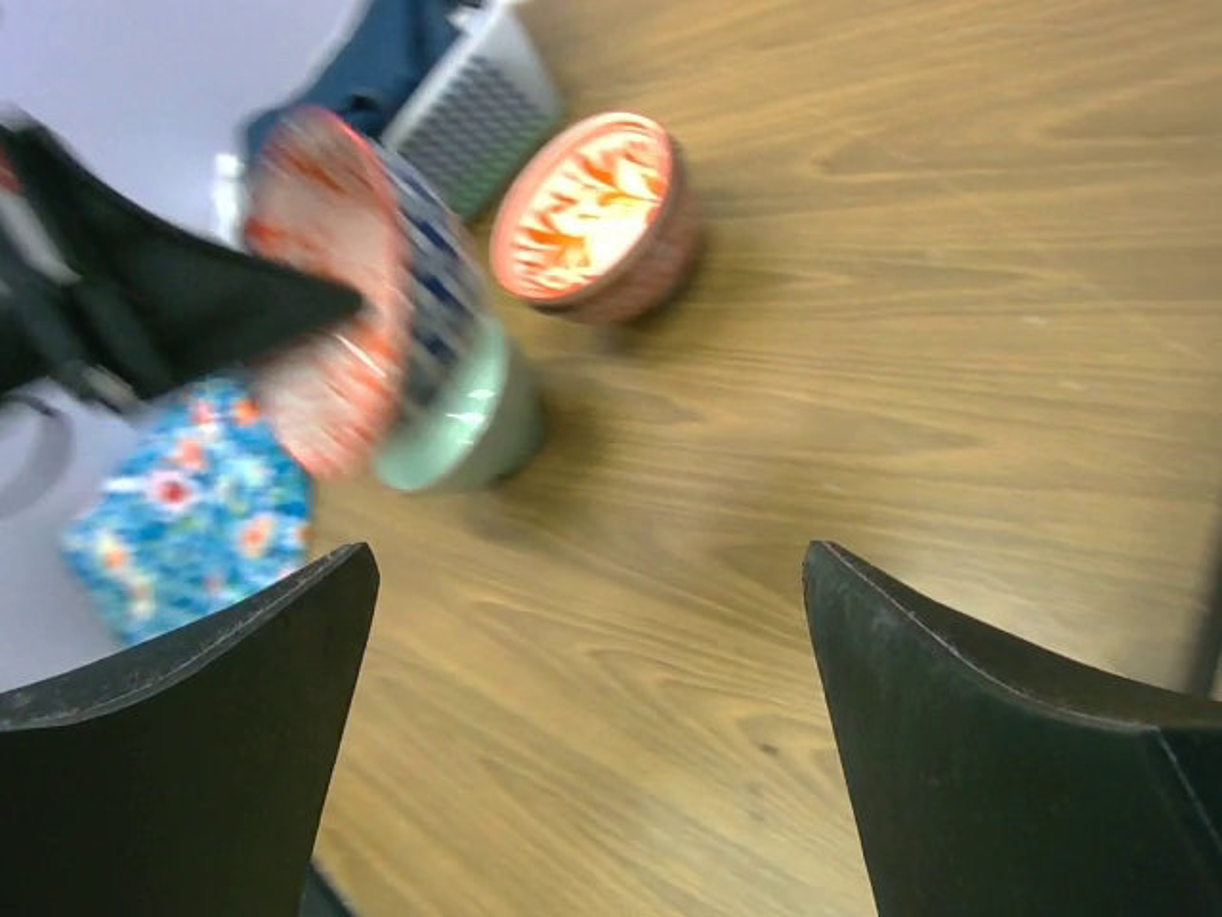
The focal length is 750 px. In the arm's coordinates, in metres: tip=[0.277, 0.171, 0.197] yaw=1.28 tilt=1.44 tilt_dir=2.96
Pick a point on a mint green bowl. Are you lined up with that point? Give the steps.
Mint green bowl: pixel (482, 430)
Where the gripper would land if it went straight down: (906, 712)
Gap right in the picture: about -0.169 m
Gap up in the picture: about 0.155 m
Picture right, in the arm's axes = (cos(yaw), sin(yaw)) = (cos(1.28), sin(1.28)) = (0.287, 0.958)
Picture up, in the arm's axes = (-sin(yaw), cos(yaw)) = (-0.958, 0.287)
Move = gap right * picture right + gap up * picture up = -0.169 * (0.287, 0.958) + 0.155 * (-0.958, 0.287) = (-0.197, -0.117) m
Target = tip + move = (0.277, 0.171) + (-0.197, -0.117) = (0.080, 0.054) m
Distance to move = sqrt((-0.197)^2 + (-0.117)^2) = 0.229 m
Lined up (within 0.02 m)? 0.229 >= 0.02, so no
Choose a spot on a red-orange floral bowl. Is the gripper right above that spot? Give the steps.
Red-orange floral bowl: pixel (600, 230)
Where the gripper would land if it went straight down: (906, 712)
Gap right in the picture: about -0.111 m
Gap up in the picture: about 0.286 m
Picture right, in the arm's axes = (cos(yaw), sin(yaw)) = (cos(1.28), sin(1.28)) = (0.287, 0.958)
Picture up, in the arm's axes = (-sin(yaw), cos(yaw)) = (-0.958, 0.287)
Move = gap right * picture right + gap up * picture up = -0.111 * (0.287, 0.958) + 0.286 * (-0.958, 0.287) = (-0.306, -0.024) m
Target = tip + move = (0.277, 0.171) + (-0.306, -0.024) = (-0.029, 0.147) m
Distance to move = sqrt((-0.306)^2 + (-0.024)^2) = 0.307 m
Lined up (within 0.02 m)? 0.307 >= 0.02, so no
